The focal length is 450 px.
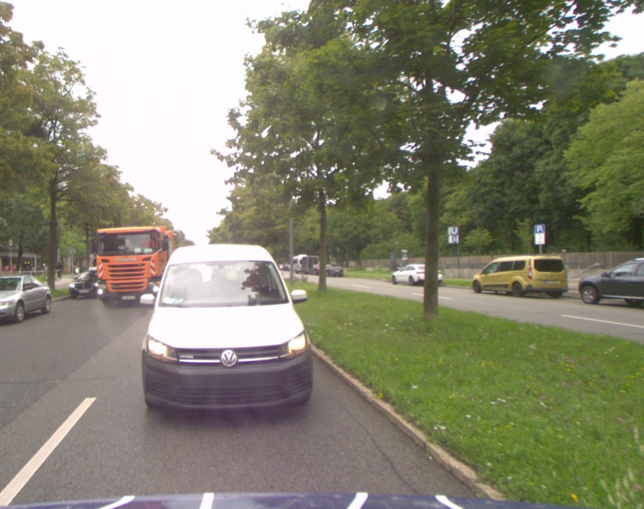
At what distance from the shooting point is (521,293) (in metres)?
22.4

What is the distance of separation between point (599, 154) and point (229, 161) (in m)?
32.5

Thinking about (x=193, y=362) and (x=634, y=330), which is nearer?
(x=193, y=362)

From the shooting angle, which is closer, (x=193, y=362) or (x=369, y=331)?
(x=193, y=362)

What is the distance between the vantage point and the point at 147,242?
16.4 meters

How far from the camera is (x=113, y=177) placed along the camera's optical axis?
75.2ft

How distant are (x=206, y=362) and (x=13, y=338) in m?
8.41

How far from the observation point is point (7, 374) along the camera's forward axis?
6222mm

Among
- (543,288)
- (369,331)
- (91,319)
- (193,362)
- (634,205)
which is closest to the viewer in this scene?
(193,362)

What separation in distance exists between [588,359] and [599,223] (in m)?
38.9

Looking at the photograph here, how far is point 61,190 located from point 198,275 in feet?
70.9

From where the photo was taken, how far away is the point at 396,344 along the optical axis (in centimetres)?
793

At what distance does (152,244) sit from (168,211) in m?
53.8

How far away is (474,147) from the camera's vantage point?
27.3ft

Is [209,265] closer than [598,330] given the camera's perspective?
Yes

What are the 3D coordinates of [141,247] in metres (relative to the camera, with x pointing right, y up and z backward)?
(-6.83, 0.28, -15.90)

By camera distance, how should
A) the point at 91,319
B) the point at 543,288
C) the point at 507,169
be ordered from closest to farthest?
the point at 91,319 → the point at 543,288 → the point at 507,169

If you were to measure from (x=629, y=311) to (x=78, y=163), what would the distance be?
878 inches

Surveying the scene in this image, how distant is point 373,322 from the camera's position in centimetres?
1062

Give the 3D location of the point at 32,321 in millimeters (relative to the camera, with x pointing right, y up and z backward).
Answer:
(-9243, -2127, -12628)

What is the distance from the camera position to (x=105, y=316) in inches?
543

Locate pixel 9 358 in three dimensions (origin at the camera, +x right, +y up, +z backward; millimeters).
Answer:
(-5851, -1953, -7309)

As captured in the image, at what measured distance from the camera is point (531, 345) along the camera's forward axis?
27.9 feet
